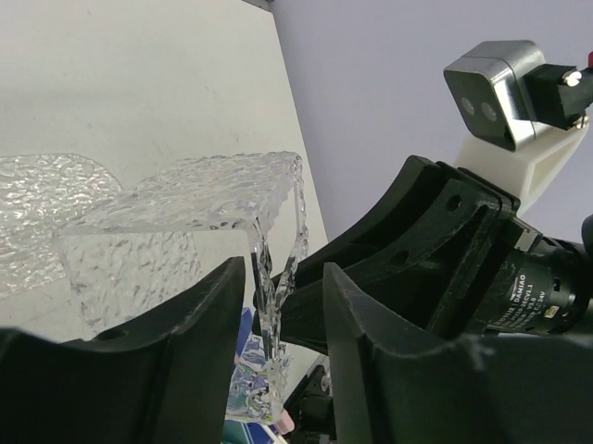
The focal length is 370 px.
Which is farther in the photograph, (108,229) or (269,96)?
(269,96)

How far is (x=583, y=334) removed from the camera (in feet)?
0.60

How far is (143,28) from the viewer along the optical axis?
1.515 feet

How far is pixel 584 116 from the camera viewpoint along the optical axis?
14.2 centimetres

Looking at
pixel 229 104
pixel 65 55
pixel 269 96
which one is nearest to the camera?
pixel 65 55

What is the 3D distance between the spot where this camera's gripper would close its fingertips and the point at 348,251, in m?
0.06

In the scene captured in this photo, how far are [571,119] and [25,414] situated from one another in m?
0.18

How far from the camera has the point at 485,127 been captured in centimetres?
16.6

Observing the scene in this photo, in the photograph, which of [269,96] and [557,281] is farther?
[269,96]

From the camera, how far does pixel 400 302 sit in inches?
6.60

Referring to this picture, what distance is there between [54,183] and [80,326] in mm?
142

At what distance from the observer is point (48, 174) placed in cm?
34.5

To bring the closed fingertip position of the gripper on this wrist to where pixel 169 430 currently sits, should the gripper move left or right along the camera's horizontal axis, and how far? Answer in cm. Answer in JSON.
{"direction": "left", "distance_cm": 2.0}

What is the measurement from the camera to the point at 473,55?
161mm

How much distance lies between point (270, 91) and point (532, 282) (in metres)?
0.63

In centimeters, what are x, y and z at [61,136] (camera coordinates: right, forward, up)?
(-23.2, 36.0, 9.0)

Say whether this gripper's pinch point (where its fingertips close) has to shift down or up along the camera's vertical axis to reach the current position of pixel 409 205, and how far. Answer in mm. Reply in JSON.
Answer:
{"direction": "up", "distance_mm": 28}

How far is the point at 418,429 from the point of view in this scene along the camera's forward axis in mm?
41

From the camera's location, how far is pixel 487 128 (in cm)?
16.5

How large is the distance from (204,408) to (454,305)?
0.386ft

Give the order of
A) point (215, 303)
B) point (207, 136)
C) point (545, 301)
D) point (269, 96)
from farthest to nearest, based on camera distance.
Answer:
point (269, 96) → point (207, 136) → point (545, 301) → point (215, 303)

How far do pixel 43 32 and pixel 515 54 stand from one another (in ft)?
1.37

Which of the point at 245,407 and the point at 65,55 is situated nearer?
the point at 245,407

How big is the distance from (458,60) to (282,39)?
2.386ft

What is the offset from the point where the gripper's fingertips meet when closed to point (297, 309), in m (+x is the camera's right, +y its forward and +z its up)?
(0.007, 0.026, -0.023)

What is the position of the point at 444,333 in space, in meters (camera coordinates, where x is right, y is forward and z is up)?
(0.069, 0.167, -0.050)

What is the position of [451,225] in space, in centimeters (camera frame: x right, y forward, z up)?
(6.4, 14.9, 0.0)
